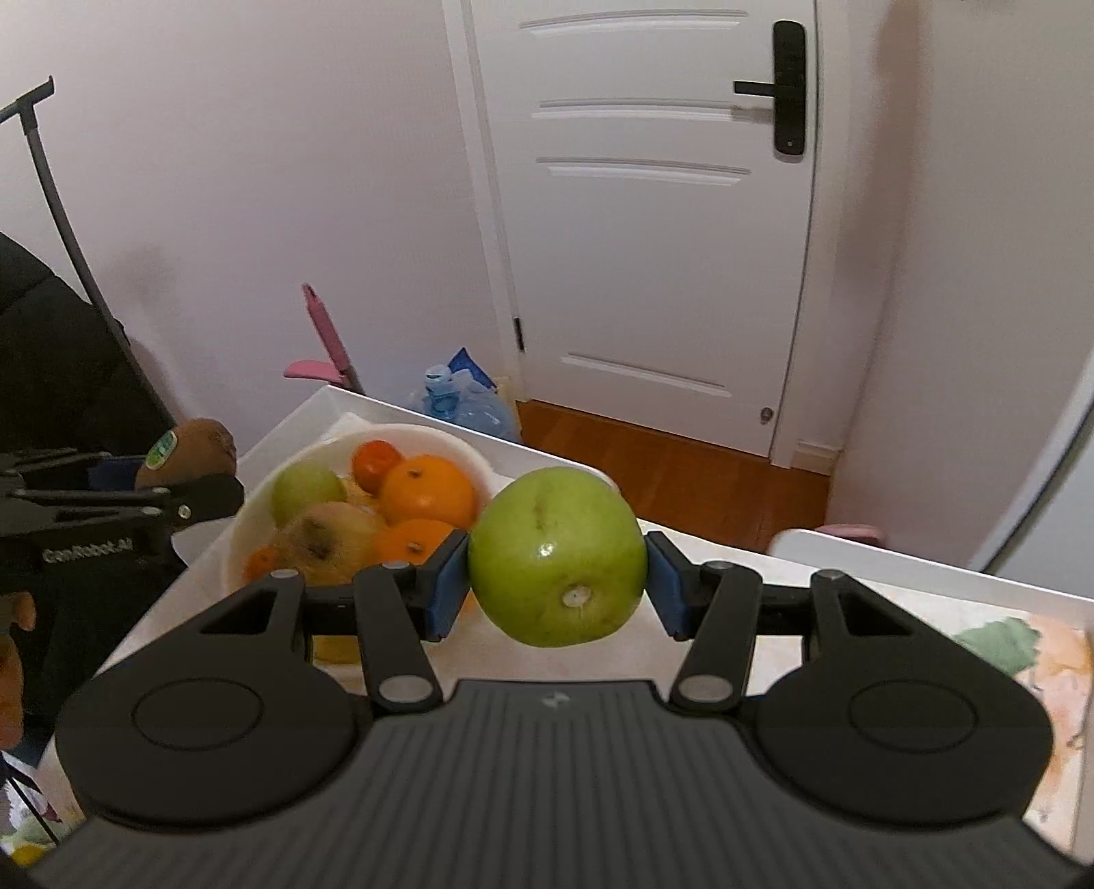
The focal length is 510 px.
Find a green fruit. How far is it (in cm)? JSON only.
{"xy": [556, 550], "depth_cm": 11.2}
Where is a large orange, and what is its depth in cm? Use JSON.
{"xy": [427, 485], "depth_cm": 29.5}
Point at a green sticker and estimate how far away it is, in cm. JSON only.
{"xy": [165, 446], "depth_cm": 17.5}
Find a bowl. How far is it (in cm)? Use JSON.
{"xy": [252, 526], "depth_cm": 31.3}
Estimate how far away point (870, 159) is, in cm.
72.8
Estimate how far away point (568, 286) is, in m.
1.273
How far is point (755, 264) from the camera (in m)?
0.997
